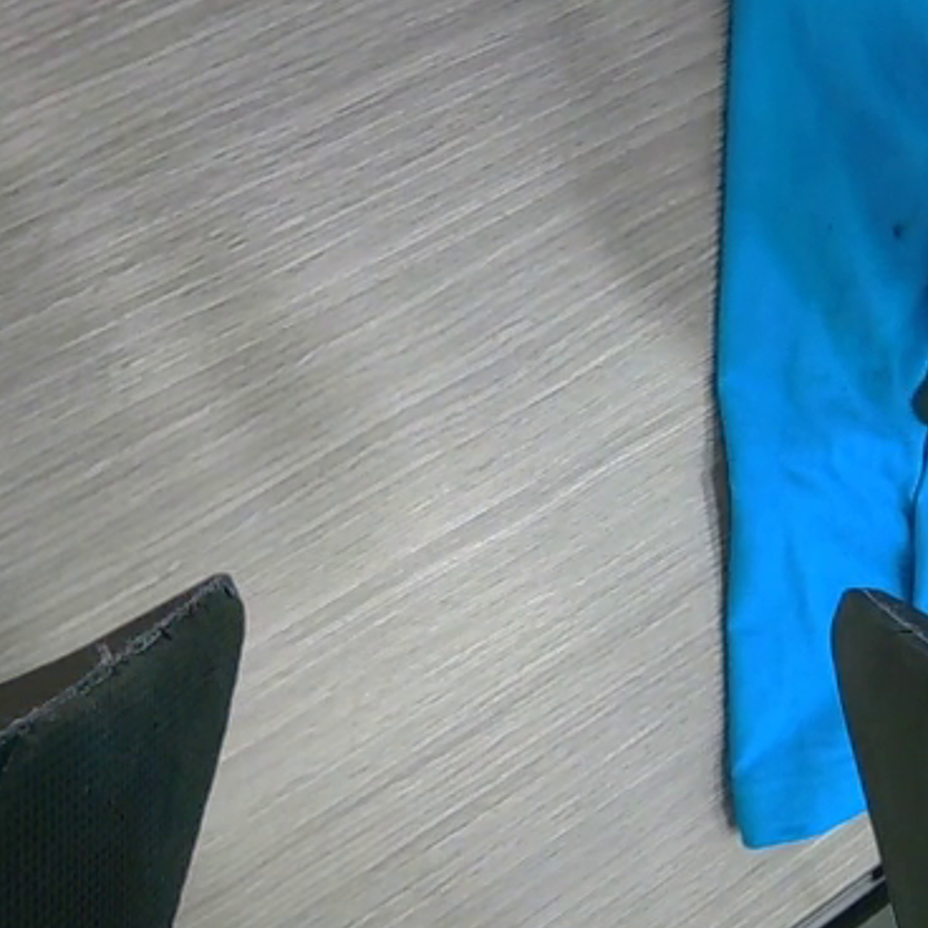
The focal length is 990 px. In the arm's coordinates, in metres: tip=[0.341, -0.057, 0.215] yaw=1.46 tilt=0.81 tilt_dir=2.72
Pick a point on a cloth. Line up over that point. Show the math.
Cloth: at (899, 69)
Where the gripper would land: (372, 468)
Offset right in the picture ≈ 0.203 m
Offset up in the picture ≈ 0.148 m
Picture right, in the arm's axes = (cos(yaw), sin(yaw)) = (cos(1.46), sin(1.46)) = (0.111, 0.994)
Picture up, in the arm's axes = (-sin(yaw), cos(yaw)) = (-0.994, 0.111)
Move = offset right * picture right + offset up * picture up = 0.203 * (0.111, 0.994) + 0.148 * (-0.994, 0.111) = (-0.125, 0.218) m
New position = tip + move = (0.341, -0.057) + (-0.125, 0.218) = (0.216, 0.161) m
Length of the move = sqrt((-0.125)^2 + 0.218^2) = 0.251 m
Lined up to begin with (within 0.02 m)? 0.251 >= 0.02, so no
